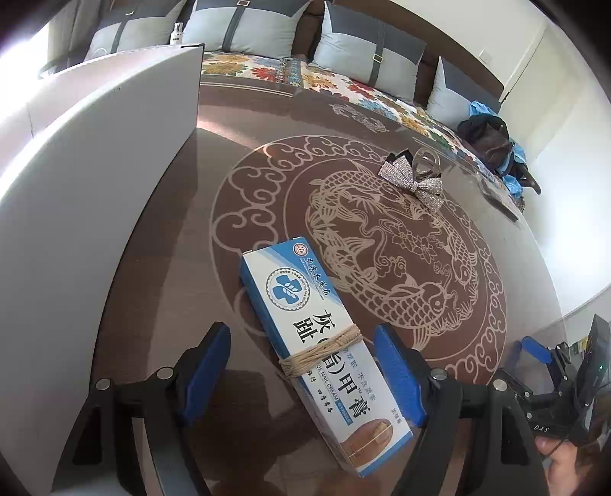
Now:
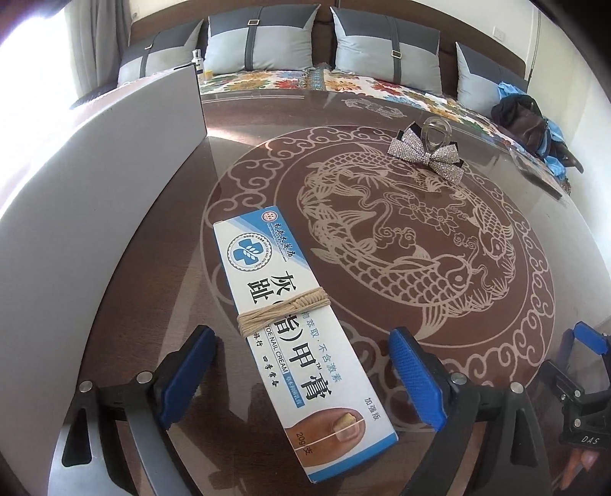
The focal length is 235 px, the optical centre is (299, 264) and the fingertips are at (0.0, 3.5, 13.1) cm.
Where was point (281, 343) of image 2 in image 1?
[330, 376]
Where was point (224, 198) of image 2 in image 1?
[230, 211]
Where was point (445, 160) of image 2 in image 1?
[430, 190]
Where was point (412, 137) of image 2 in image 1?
[404, 164]
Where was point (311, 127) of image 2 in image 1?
[305, 135]
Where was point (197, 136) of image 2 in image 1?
[190, 127]
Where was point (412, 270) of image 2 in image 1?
[404, 297]
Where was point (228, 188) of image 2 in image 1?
[232, 198]
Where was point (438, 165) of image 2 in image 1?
[422, 194]
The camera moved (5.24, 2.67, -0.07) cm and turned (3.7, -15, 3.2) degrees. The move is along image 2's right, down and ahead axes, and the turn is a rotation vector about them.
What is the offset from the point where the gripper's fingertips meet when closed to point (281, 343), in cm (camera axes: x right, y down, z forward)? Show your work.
Same point in image 1: (330, 376)
Lens distortion: small
Corrected for the turn = (330, 376) rotated by (-3.7, 15, -3.2) degrees = (406, 401)
Shift in x = 406 - 281 = 125 px
Pixels from centre = 406 - 299 = 107 px
Depth = (focal length · move right - pixels from centre · move ahead) / shift = (235 · 5.24 - 107 · (-0.07)) / 125 = (1231.4 - (-7.49)) / 125 = 1238.89 / 125 = 9.9 cm
Right of the camera ≈ -0.8 cm
Down from the camera ≈ 3.5 cm
Offset = (right, down, depth) - fingertips = (-0.8, 3.5, 9.9) - (0.0, 3.5, 13.1) = (-0.8, 0.0, -3.2) cm
Between the fingers? maybe
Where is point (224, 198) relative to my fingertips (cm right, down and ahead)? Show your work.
Same point in image 1: (230, 211)
Lens distortion: small
Corrected for the turn = (230, 211) rotated by (-3.7, 15, -3.2) degrees = (292, 231)
Shift in x = 292 - 224 = 68 px
Pixels from centre = 292 - 299 = -7 px
Depth = (focal length · move right - pixels from centre · move ahead) / shift = (235 · 5.24 - (-7) · (-0.07)) / 68 = (1231.4 - 0.49) / 68 = 1230.91 / 68 = 18.1 cm
Right of the camera ≈ -6.2 cm
Down from the camera ≈ -5.5 cm
Offset = (right, down, depth) - fingertips = (-6.2, -5.5, 18.1) - (0.0, 3.5, 13.1) = (-6.2, -9.0, 5.0) cm
Between the fingers? no
